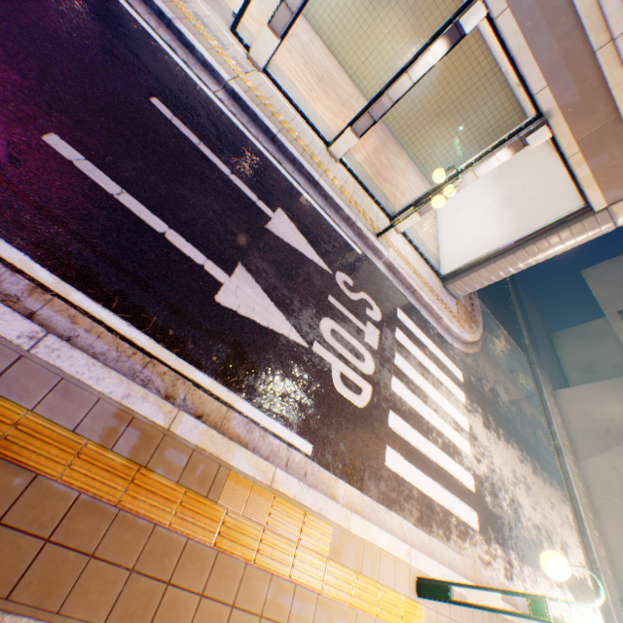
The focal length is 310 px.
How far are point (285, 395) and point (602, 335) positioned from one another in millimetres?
24437

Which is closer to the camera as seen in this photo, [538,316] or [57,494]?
[57,494]

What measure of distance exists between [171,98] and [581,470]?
1879 centimetres

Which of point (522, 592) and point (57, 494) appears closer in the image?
point (57, 494)

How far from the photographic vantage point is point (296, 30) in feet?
37.1

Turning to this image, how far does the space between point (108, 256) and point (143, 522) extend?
2807 mm

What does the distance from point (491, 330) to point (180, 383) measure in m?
13.5

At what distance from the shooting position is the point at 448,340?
968cm

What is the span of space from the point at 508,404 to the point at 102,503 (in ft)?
40.5

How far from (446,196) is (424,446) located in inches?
218

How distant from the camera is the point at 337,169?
8680mm

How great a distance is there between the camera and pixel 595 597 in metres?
9.34

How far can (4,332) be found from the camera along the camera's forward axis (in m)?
2.60

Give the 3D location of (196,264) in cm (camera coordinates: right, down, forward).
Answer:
(-165, -67, 445)

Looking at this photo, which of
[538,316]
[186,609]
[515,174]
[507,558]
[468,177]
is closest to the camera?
[186,609]

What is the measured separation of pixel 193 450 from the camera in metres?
3.22

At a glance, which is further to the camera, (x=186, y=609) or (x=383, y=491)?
(x=383, y=491)

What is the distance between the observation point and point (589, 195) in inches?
309

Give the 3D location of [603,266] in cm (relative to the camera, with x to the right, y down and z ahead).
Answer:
(1685, -262, 1800)

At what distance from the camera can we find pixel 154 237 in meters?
4.16

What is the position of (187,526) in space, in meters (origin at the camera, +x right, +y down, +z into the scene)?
(-1.16, 2.01, 2.92)

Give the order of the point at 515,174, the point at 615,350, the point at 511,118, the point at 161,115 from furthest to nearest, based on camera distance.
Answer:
the point at 615,350
the point at 511,118
the point at 515,174
the point at 161,115

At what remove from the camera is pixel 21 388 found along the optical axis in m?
2.54
